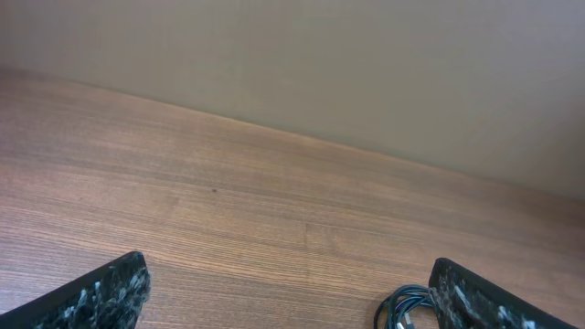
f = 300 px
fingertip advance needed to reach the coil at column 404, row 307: 5.2 in
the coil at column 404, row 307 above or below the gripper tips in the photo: Below
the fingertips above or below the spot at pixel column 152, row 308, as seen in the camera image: Above
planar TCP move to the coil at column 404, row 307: Right 4.4 in / down 7.4 in
